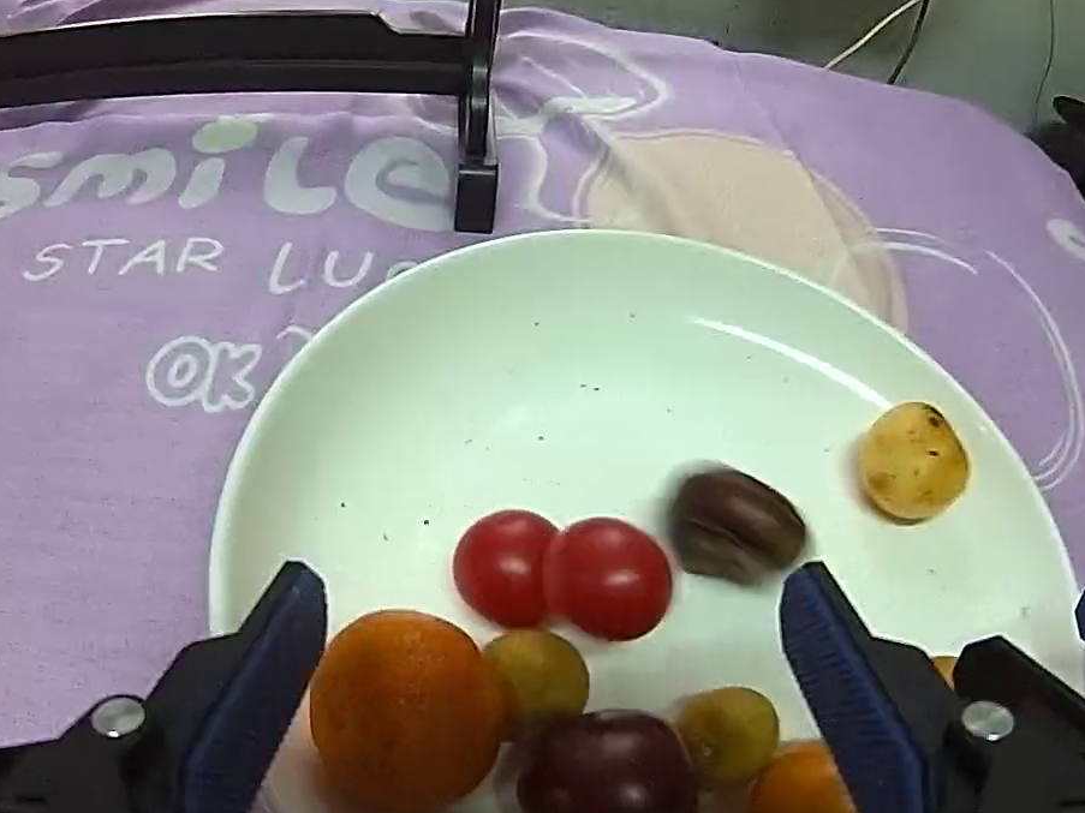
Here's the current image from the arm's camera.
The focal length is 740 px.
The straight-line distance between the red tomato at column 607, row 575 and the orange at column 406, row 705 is 2.2in.
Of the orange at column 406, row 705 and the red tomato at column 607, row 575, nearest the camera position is the orange.
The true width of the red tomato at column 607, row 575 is 1.2in.
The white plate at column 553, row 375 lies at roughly 9.7in from the camera.
